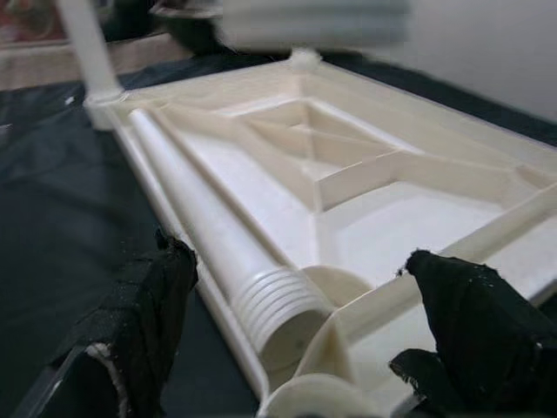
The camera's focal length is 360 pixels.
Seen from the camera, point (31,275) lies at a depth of 24.9 centimeters.
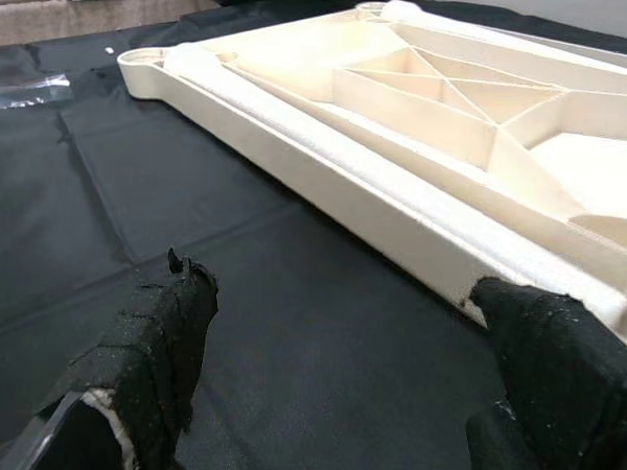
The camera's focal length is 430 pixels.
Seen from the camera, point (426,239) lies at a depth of 19.0 centimeters.
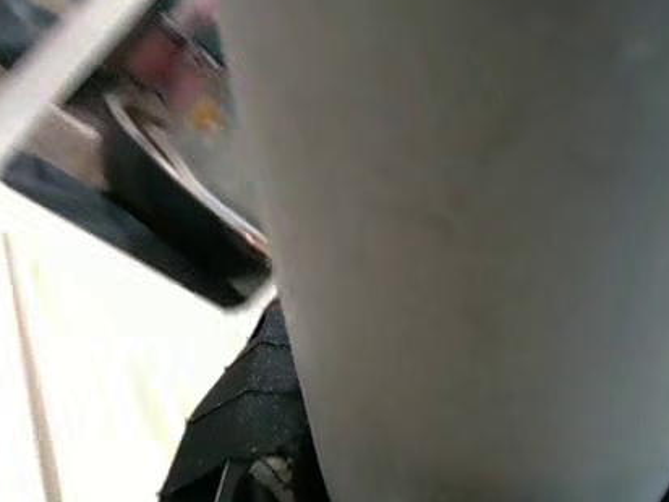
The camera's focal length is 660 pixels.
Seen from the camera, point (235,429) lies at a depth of 6.8 centimeters.
